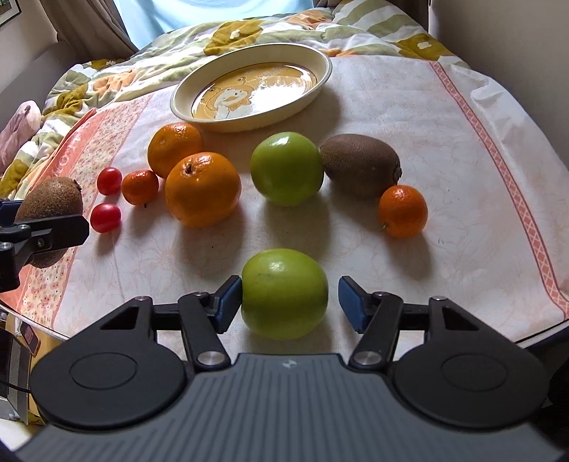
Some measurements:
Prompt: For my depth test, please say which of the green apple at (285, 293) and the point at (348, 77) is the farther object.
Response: The point at (348, 77).

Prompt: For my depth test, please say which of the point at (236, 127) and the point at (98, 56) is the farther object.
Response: The point at (98, 56).

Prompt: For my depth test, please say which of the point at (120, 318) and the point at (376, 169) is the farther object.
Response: The point at (376, 169).

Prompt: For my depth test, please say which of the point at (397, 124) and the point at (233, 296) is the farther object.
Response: The point at (397, 124).

